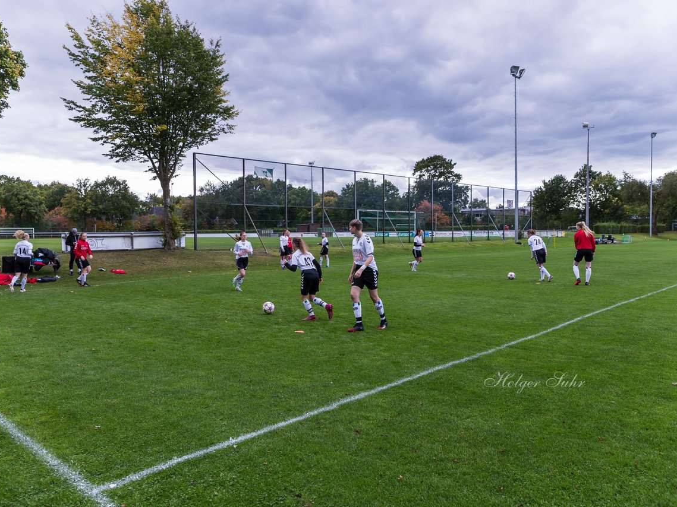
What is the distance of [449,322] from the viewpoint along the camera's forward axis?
864 centimetres

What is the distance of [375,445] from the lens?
374cm

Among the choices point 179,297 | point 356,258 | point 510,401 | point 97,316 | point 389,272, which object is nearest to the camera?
point 510,401

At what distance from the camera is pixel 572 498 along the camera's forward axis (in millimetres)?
2974

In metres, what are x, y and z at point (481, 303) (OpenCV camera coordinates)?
(3.52, 1.23, 10.66)

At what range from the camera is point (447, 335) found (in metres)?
7.56

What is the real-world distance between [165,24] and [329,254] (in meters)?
15.9

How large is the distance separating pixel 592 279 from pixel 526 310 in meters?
6.75

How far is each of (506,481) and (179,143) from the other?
2531 cm

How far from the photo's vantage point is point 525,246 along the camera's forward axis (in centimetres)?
4036

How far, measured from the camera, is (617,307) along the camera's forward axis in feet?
32.2

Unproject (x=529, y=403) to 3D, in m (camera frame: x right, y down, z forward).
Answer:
(1.99, 1.57, 4.53)

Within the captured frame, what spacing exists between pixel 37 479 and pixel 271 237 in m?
25.6

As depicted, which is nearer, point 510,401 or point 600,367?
point 510,401

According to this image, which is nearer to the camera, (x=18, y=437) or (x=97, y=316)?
(x=18, y=437)

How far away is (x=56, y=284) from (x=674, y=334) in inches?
700

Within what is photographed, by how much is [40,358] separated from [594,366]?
303 inches

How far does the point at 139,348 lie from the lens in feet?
22.7

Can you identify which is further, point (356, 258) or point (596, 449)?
point (356, 258)

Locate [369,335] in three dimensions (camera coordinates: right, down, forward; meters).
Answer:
(0.54, 1.44, 7.66)

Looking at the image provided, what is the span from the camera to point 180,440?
12.7ft

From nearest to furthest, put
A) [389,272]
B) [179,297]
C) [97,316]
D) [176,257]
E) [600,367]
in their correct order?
[600,367] < [97,316] < [179,297] < [389,272] < [176,257]

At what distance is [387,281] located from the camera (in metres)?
15.6
